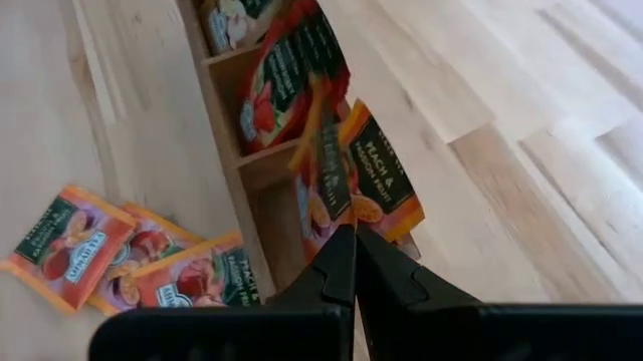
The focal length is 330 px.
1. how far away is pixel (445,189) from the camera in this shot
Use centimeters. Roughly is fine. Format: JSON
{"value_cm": 22}
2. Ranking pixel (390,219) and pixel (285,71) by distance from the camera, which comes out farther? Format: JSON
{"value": "pixel (285,71)"}
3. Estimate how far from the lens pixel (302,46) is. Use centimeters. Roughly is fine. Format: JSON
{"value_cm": 18}
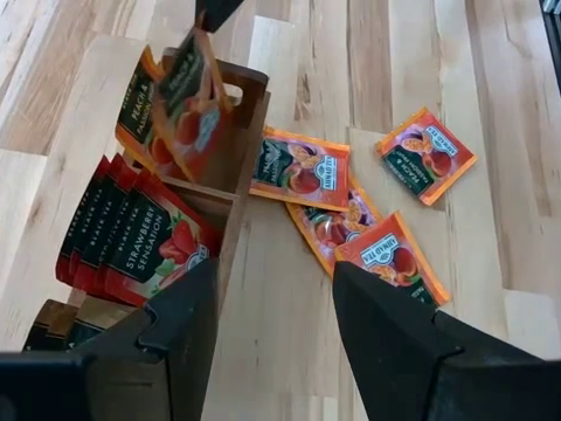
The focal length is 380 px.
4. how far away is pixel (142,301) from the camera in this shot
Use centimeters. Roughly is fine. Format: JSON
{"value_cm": 19}
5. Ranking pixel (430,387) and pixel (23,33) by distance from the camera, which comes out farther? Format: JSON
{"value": "pixel (23,33)"}
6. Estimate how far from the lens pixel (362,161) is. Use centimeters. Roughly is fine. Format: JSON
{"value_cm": 32}
